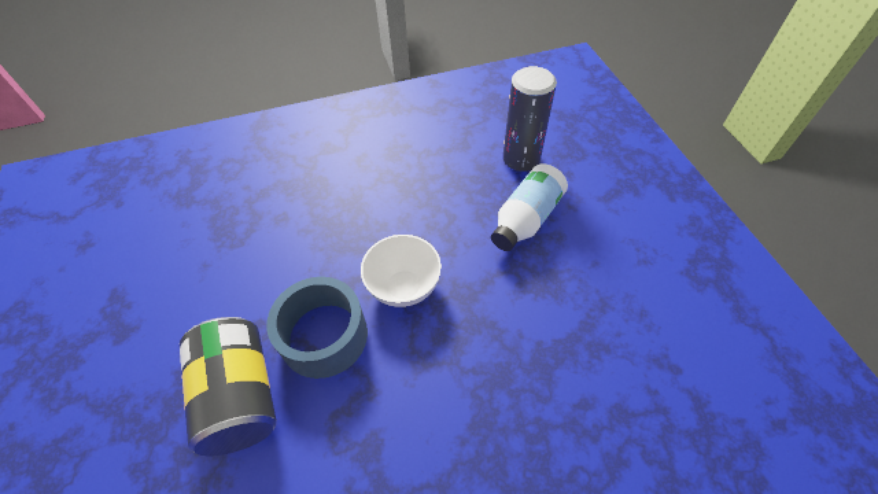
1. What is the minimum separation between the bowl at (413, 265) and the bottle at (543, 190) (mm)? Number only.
72
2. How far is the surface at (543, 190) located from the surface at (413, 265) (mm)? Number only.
181
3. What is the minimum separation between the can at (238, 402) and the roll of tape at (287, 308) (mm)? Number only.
11
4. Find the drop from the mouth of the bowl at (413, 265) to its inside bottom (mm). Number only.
39
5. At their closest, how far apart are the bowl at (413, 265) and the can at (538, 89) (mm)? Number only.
187
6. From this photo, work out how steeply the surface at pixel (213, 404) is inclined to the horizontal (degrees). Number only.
3
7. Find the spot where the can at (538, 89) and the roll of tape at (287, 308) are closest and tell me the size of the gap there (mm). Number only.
287
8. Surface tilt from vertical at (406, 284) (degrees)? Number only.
90
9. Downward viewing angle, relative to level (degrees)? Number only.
55
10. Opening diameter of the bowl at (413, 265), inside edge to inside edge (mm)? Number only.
84
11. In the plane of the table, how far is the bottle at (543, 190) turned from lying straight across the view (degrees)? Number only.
55
